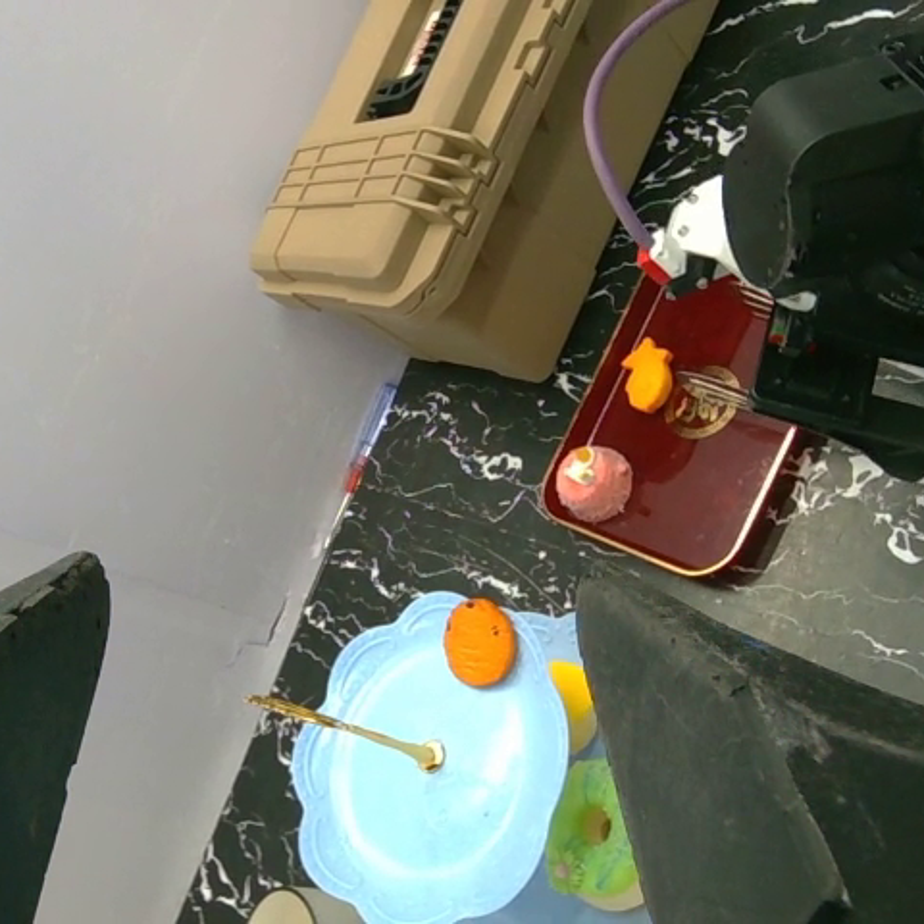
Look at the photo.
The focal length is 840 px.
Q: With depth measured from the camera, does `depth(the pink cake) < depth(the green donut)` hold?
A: no
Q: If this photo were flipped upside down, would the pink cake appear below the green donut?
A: yes
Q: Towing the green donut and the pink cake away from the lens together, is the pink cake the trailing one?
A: no
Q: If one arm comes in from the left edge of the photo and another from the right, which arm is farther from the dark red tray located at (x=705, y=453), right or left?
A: left
